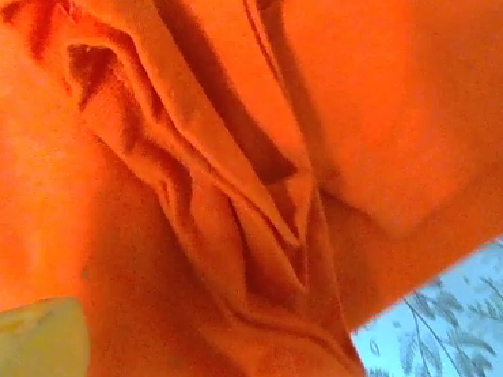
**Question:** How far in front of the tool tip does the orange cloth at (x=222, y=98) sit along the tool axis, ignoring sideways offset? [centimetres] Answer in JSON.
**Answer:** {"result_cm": 5.8}

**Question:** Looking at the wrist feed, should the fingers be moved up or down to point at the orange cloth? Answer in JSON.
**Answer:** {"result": "up"}

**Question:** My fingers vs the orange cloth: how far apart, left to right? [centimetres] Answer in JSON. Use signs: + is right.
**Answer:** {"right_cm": -2.0}

